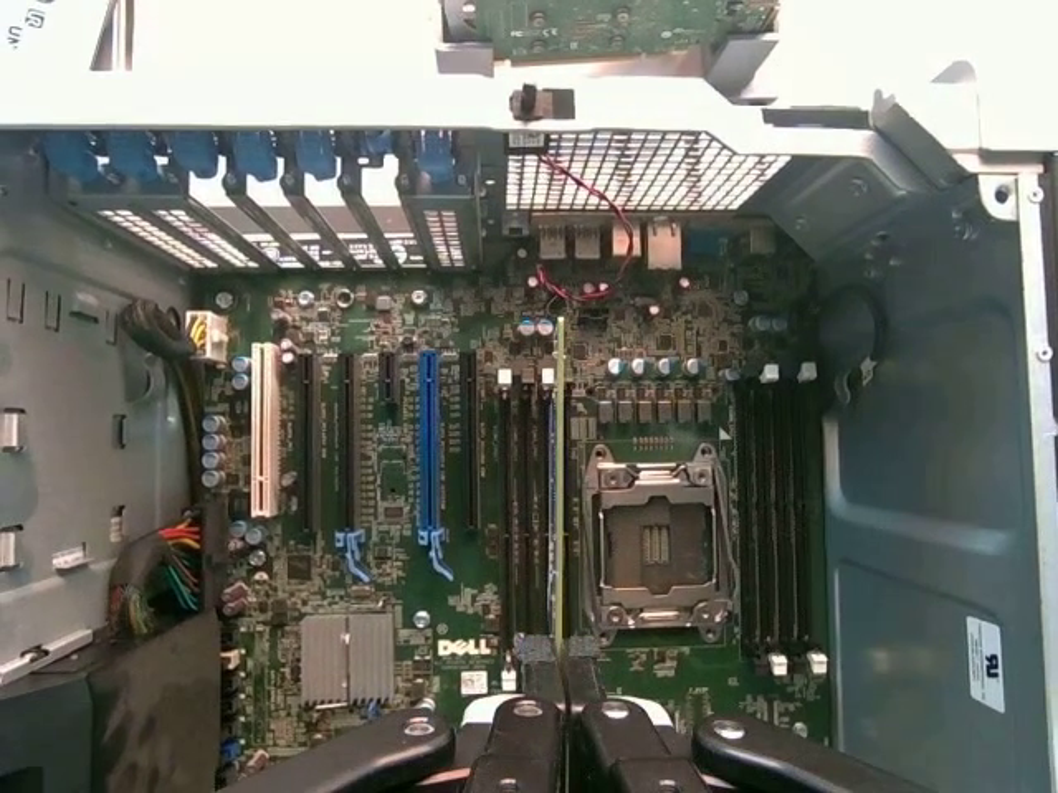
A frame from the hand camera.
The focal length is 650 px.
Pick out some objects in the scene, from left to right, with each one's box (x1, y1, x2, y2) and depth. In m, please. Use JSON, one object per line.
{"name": "metal computer case", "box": [0, 74, 1058, 791], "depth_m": 0.254}
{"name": "black cable bundle", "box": [107, 510, 202, 639], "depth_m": 0.290}
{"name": "black cable bundle", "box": [119, 299, 205, 504], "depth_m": 0.274}
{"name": "green circuit board", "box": [200, 236, 830, 760], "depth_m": 0.322}

